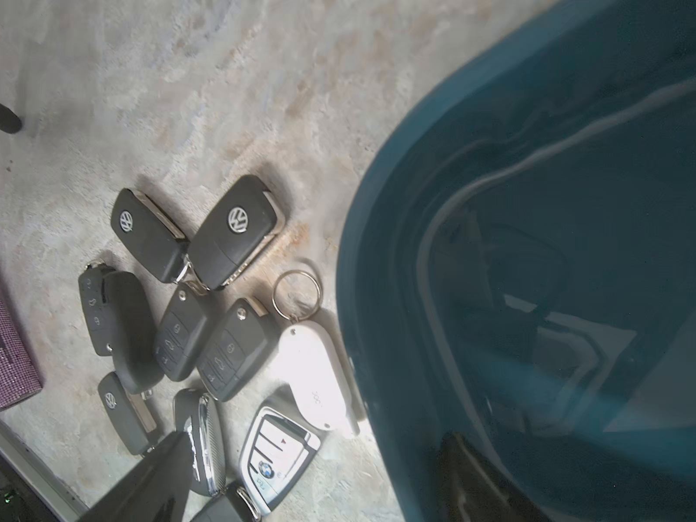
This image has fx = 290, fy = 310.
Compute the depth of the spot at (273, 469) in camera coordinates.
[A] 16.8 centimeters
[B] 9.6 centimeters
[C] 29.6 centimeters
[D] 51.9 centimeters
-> [A]
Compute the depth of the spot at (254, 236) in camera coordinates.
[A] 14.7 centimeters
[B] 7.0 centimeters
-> [A]
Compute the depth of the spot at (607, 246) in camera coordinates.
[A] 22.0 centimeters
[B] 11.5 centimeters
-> [B]
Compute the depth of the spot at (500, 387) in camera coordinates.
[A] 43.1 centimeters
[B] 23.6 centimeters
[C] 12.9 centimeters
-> [C]
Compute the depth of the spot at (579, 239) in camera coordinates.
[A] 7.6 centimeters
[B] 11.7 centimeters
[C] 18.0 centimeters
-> [B]
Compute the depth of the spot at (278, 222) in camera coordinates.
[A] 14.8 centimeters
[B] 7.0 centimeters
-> [A]
